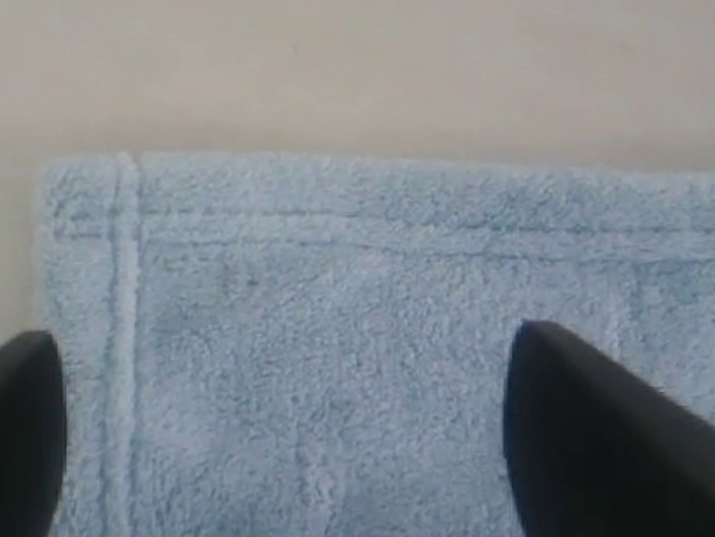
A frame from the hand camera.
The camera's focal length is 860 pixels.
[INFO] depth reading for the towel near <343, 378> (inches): 7.9
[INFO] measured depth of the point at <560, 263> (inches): 8.5
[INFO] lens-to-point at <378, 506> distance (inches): 7.7
